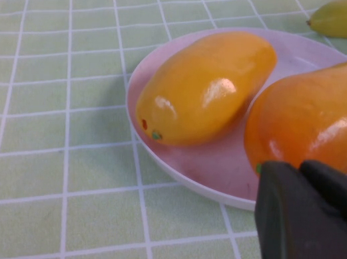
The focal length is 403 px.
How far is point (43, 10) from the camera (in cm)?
43.3
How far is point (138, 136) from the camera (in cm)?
27.0
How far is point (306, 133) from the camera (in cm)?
21.2
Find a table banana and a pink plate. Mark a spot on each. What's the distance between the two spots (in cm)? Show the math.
Table banana: at (334, 16), depth ≈ 36.2 cm
Pink plate: at (193, 170), depth ≈ 26.5 cm
Offset across the image ≈ 18.5 cm
Depth offset = 36.2 - 26.5 = 9.7 cm
Distance = √(offset across the image² + depth offset²) = √(18.5² + 9.7²) = 20.9 cm
